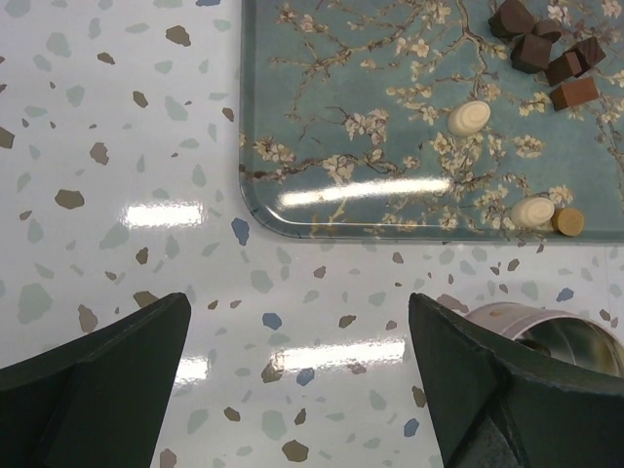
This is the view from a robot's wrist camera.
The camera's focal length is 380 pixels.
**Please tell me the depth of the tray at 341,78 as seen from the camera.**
Approximately 30.8cm.

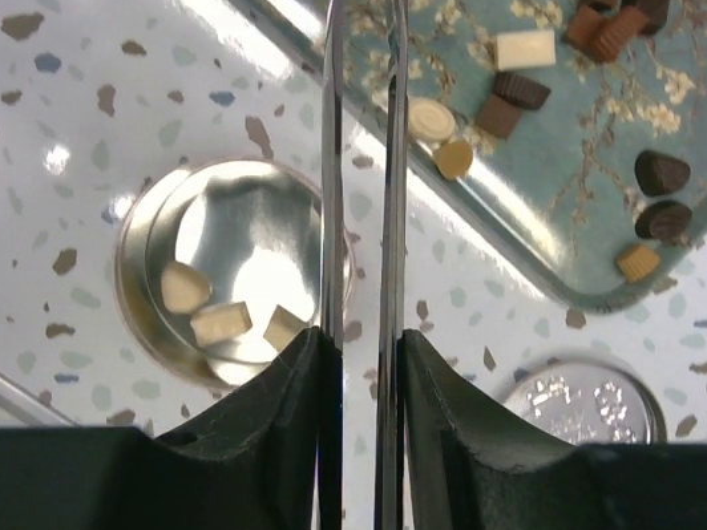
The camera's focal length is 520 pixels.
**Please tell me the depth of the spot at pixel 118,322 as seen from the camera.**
Approximately 35.4cm.

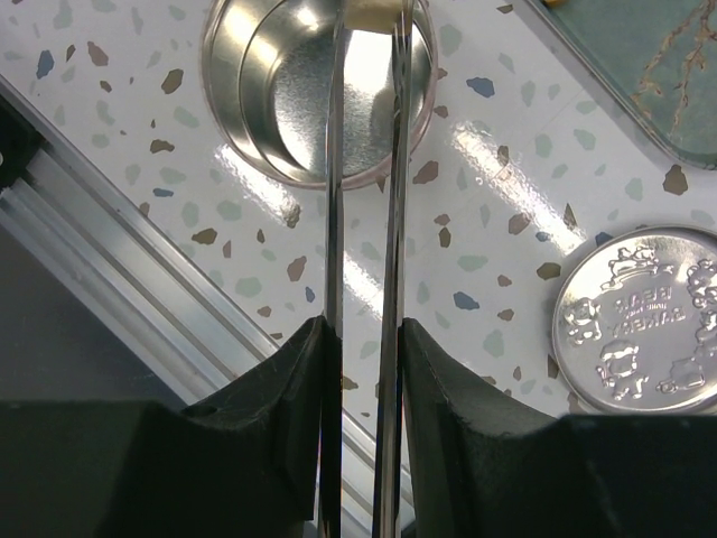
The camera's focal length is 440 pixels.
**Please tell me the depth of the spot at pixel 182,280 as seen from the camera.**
Approximately 33.7cm.

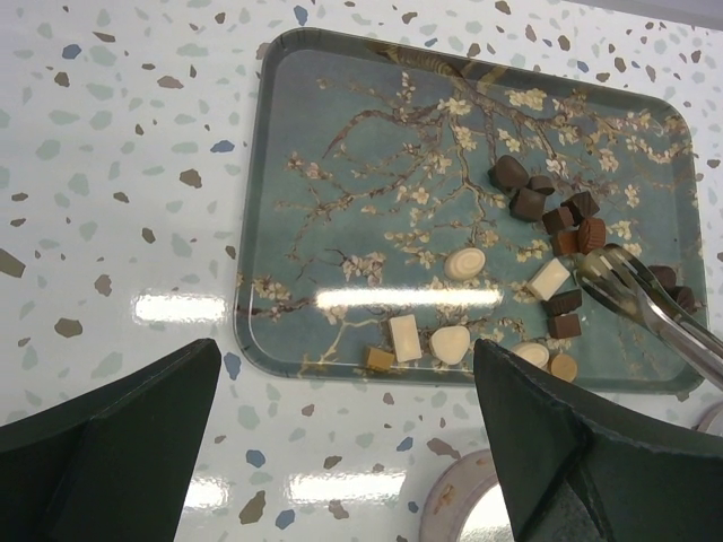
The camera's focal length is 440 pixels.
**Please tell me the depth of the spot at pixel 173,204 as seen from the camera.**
Approximately 35.8cm.

